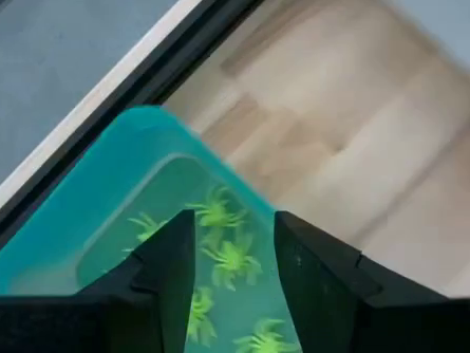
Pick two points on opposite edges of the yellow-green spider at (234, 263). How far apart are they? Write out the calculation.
Real size ≈ 2.4 cm
Endpoints: (212, 271), (252, 257)
Size in pixels = √((252 - 212)² + (271 - 257)²) = 42 px
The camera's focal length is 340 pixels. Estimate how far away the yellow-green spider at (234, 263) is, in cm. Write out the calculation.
Depth = focal length × real size / size in pixels = 340 × 2.4 / 42 = 19.4 cm
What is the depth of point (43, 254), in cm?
18.2
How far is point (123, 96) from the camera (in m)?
0.198
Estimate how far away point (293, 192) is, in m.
0.193
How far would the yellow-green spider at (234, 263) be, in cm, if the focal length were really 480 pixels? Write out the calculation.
Depth = focal length × real size / size in pixels = 480 × 2.4 / 42 = 27.4 cm
